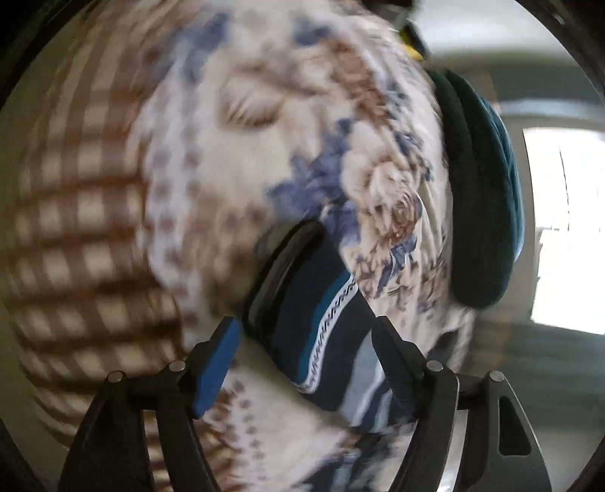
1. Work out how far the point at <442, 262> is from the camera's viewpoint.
46.0 centimeters
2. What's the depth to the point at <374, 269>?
24.0 centimeters
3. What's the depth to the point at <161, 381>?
6.1 centimeters
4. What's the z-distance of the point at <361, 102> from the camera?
20.3 centimeters
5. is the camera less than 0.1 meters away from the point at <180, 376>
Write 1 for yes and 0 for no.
1
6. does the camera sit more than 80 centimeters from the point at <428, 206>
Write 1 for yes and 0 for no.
0
